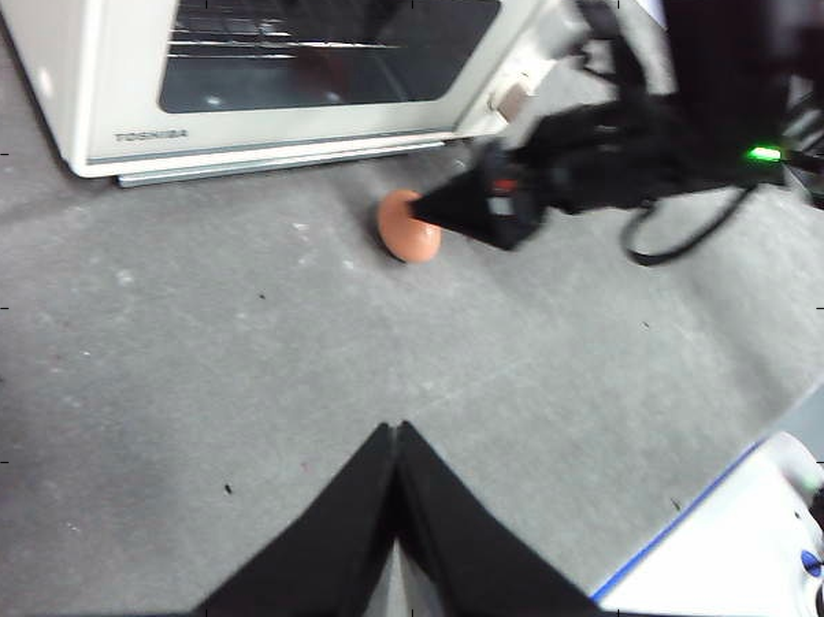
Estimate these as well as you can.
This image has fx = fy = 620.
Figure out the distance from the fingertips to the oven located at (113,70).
About 26.6 centimeters.
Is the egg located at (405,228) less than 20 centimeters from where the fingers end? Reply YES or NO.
NO.
